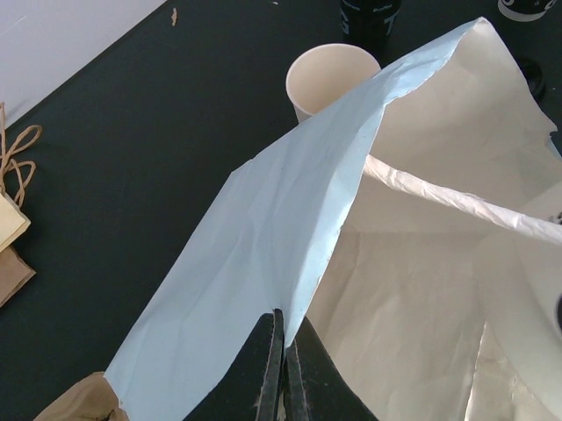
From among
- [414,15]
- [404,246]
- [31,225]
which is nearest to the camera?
[404,246]

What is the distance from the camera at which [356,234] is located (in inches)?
12.57

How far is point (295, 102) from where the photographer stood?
0.310m

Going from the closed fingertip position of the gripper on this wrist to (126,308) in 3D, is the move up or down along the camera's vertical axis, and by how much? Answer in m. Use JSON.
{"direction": "down", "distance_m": 0.070}

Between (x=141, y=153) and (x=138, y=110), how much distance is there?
73mm

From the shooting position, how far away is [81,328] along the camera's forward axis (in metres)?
0.370

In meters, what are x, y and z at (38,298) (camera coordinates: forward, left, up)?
(0.389, 0.278, -0.098)

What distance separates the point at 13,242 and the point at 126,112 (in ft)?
0.715

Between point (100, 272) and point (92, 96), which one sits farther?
point (92, 96)

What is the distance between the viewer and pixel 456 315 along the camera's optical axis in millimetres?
301

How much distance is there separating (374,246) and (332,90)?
0.171m

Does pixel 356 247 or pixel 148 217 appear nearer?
pixel 356 247

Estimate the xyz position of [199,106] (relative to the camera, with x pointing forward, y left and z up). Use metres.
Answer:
(0.465, 0.111, 0.144)

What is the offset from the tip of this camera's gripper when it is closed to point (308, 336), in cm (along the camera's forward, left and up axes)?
(-2.0, -0.5, 0.6)

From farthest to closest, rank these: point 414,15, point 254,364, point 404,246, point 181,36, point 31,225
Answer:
point 181,36
point 414,15
point 31,225
point 404,246
point 254,364

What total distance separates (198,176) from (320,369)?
38.5cm

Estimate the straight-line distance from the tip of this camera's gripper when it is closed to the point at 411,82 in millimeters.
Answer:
81

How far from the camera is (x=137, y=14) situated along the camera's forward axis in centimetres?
55.4

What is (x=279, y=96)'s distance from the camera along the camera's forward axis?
45.5cm

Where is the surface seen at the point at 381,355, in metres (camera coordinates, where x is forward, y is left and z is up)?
(0.283, -0.082, -0.118)

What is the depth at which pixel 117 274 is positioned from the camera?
1.272 ft

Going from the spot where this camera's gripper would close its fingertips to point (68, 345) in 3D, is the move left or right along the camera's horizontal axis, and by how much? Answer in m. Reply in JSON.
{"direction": "left", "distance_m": 0.230}

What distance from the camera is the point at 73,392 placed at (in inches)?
11.38

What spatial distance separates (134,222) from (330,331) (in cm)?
26.2

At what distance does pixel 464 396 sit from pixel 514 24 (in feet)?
1.522

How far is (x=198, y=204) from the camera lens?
0.409m

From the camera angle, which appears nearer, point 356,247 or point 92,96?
point 356,247
